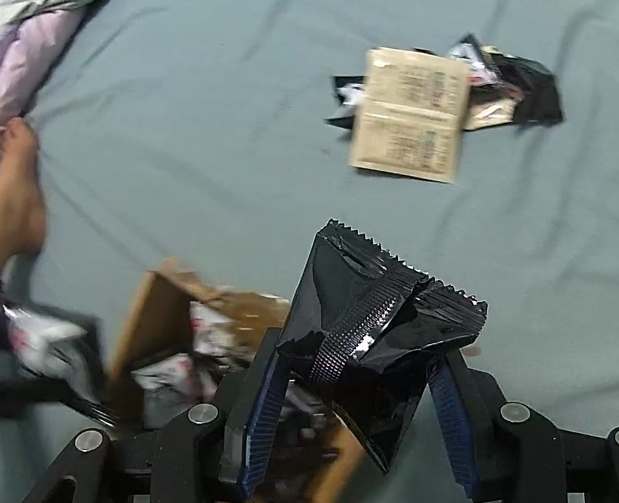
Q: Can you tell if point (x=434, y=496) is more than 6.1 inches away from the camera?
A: Yep.
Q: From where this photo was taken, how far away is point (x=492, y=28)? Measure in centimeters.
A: 30.3 centimeters.
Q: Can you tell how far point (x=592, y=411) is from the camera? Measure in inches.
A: 7.7 inches.
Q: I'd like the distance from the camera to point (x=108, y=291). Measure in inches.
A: 14.3 inches.
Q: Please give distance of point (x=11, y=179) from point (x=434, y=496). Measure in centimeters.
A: 53.7 centimeters.
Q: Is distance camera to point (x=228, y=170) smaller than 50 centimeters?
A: Yep.
